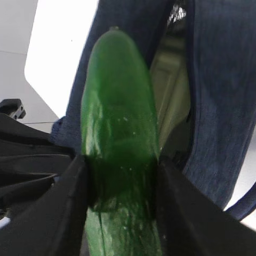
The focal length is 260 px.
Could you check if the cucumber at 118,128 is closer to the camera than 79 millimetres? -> no
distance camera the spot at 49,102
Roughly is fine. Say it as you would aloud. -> six hundred forty-six millimetres
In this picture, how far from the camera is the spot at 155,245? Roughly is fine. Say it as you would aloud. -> one hundred nine millimetres
